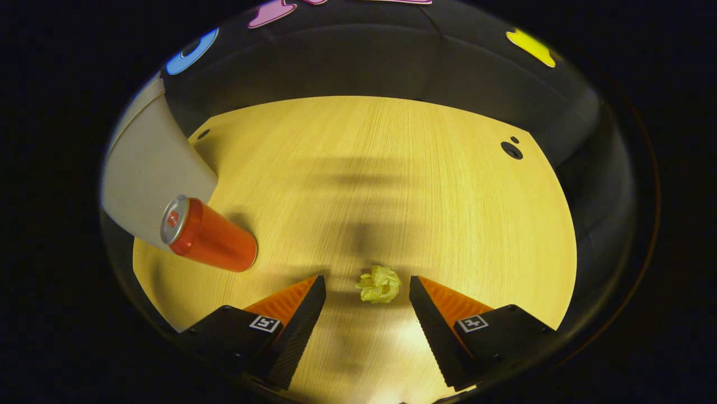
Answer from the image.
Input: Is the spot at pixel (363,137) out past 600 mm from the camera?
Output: No.
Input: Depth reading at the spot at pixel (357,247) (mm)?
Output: 187
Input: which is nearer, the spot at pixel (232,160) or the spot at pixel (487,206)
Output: spot at pixel (487,206)
